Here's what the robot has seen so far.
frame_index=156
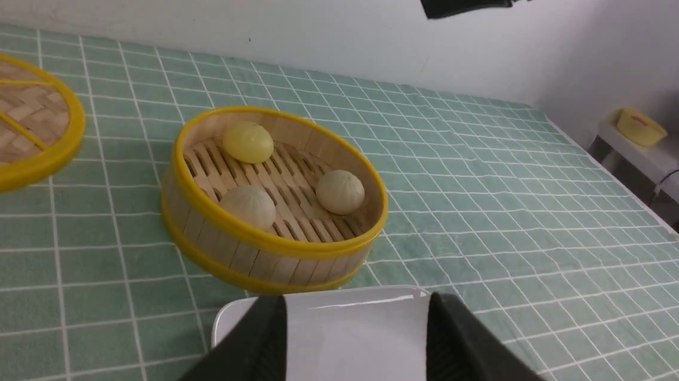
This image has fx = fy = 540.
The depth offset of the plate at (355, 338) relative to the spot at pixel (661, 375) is -13.6 centimeters.
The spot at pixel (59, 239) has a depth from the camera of 43.6 centimeters.
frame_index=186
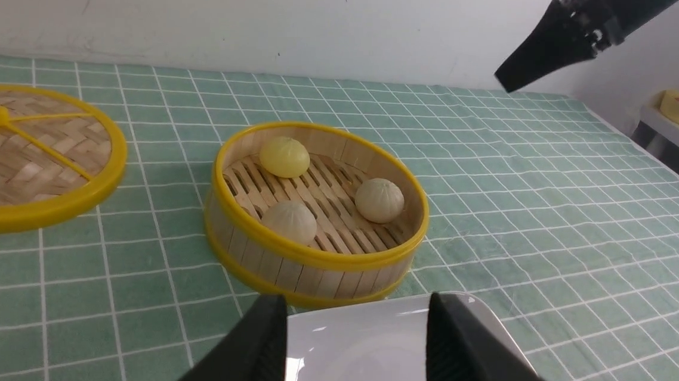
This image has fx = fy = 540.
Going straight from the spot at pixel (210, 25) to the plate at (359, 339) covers 50.2 centimeters.
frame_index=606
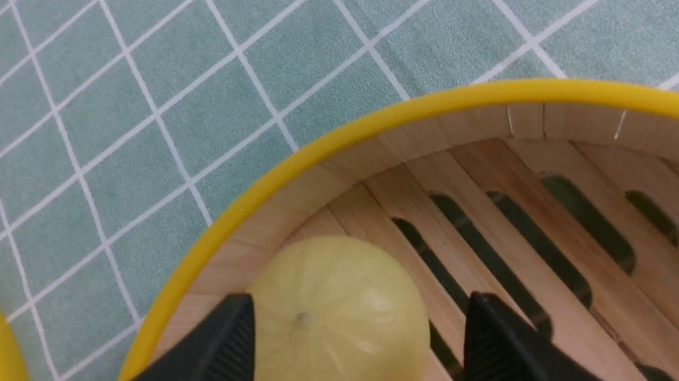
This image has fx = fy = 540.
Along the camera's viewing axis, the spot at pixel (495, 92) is 14.7 centimeters out.
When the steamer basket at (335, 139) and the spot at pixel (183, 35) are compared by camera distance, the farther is the spot at pixel (183, 35).
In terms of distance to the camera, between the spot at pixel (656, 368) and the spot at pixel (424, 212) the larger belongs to the spot at pixel (424, 212).
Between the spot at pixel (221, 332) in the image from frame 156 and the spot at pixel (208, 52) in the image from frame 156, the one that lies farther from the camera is the spot at pixel (208, 52) in the image from frame 156.
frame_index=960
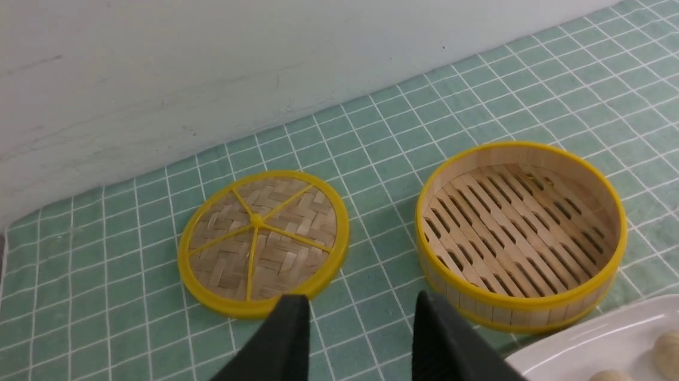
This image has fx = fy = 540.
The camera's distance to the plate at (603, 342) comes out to 55.3 centimeters.
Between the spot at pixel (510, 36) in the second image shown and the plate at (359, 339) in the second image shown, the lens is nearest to the plate at (359, 339) in the second image shown.
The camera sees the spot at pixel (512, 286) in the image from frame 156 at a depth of 63.0 centimeters.
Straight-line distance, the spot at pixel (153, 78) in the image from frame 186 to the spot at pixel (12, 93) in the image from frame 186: 19.1 centimeters.
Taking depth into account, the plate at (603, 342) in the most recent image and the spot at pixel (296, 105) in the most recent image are 52.4 centimeters apart.
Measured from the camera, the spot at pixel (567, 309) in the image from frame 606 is 16.0 centimeters away.
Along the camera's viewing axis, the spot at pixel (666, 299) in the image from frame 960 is 55.1 centimeters out.
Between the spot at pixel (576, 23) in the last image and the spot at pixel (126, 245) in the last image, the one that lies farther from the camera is the spot at pixel (576, 23) in the last image.
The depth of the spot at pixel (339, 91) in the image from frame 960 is 84.7 centimeters.
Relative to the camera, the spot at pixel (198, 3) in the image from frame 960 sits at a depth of 65.1 centimeters.
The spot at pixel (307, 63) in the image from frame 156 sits 89.2 centimeters from the camera.
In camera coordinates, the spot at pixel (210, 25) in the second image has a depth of 75.1 centimeters.
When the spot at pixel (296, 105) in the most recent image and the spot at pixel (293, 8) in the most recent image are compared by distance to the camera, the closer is the spot at pixel (293, 8) in the most recent image.
